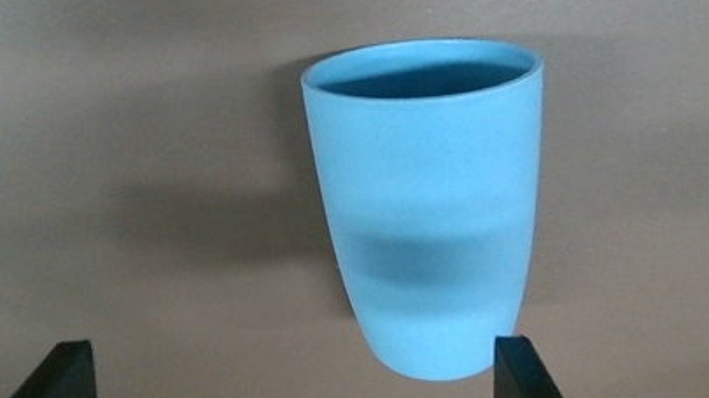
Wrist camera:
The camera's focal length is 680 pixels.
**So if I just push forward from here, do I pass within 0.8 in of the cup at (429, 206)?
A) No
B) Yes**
A

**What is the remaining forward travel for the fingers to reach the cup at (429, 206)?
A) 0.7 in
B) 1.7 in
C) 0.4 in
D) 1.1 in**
B

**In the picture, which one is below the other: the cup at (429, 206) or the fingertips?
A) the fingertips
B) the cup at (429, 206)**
A

